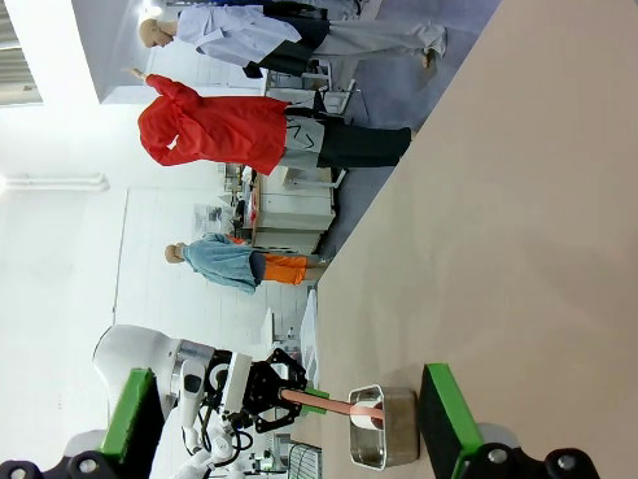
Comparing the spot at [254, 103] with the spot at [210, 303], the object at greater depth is the spot at [210, 303].
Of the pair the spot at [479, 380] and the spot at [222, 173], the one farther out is the spot at [222, 173].
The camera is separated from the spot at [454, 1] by two hundred seventeen centimetres.
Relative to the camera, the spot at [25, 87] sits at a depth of three hundred sixty-two centimetres.
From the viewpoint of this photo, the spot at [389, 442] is sixty centimetres away.
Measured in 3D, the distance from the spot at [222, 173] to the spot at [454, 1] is three hundred seventy-three centimetres.
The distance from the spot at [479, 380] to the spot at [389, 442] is eighteen centimetres.
